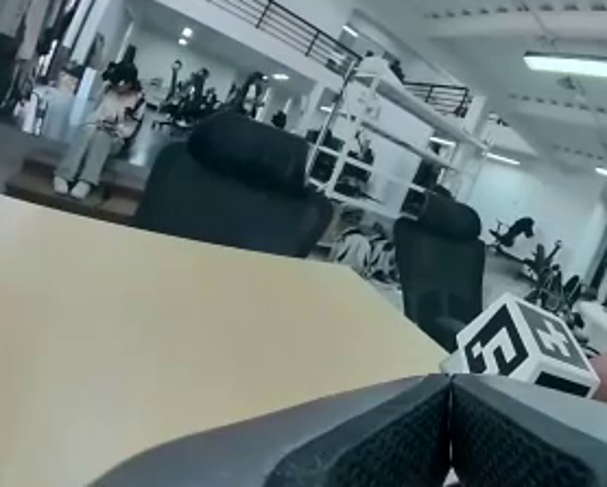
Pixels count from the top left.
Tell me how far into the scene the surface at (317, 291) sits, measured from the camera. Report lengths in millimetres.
About 689 millimetres
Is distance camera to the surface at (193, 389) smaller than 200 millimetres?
No
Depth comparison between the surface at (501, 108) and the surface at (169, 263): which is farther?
The surface at (501, 108)
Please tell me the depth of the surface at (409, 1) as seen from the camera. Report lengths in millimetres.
About 2846 millimetres
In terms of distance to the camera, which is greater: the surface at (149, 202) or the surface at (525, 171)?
The surface at (525, 171)
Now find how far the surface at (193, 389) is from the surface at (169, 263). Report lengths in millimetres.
About 284 millimetres
